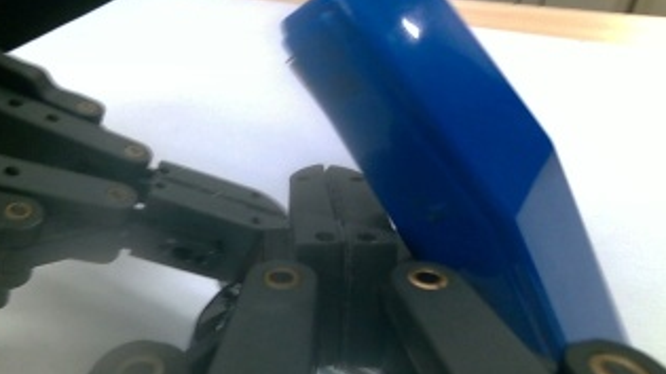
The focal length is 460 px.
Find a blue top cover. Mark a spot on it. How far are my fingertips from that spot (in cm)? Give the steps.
Where the fingertips would meet: pixel (321, 201), depth ≈ 11.2 cm
Blue top cover: pixel (445, 138), depth ≈ 6.5 cm
Ahead = object depth − fingertip depth = 6.5 − 11.2 = -4.7 cm
Right of the fingertips ≈ 1.4 cm
Down from the fingertips ≈ -1.2 cm
Straight-line distance = √(ahead² + right² + down²) = √((-4.7)² + 1.4² + (-1.2)²) = 5.0 cm
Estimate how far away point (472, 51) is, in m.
0.071
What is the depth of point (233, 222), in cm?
12.0
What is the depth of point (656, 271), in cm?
15.3
